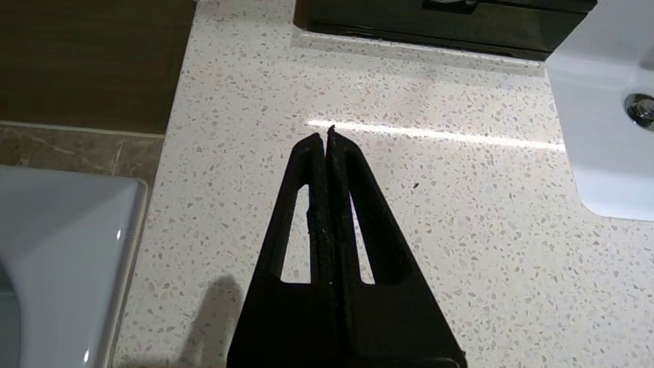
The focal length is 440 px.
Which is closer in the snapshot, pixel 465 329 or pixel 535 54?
pixel 465 329

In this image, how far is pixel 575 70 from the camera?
0.590 metres

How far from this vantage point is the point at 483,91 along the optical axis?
15.09 inches

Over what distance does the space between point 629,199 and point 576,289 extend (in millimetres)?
267

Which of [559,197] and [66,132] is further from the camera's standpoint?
[66,132]

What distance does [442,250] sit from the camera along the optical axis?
31.3 cm

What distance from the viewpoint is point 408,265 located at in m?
0.087

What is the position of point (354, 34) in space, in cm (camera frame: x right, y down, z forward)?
(2.2, -13.0, 38.3)

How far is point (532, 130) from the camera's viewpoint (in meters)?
0.370

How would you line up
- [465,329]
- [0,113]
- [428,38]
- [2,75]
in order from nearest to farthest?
[465,329] < [428,38] < [2,75] < [0,113]

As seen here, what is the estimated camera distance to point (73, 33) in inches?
16.40

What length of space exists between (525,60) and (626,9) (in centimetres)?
22.8

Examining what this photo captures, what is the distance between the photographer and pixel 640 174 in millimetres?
537

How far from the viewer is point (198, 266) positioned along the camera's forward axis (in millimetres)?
284

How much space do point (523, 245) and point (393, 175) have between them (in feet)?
0.334

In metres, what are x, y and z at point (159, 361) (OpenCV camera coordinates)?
(-0.101, 0.107, 0.258)

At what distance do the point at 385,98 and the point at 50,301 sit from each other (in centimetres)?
40.9

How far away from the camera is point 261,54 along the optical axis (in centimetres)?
36.3

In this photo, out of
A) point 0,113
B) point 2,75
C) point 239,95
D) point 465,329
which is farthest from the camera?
point 0,113

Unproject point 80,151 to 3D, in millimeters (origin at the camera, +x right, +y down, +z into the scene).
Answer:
(-334, -44, 563)

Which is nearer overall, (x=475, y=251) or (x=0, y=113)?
(x=475, y=251)

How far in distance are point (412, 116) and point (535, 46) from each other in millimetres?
130

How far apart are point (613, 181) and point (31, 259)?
0.668 metres
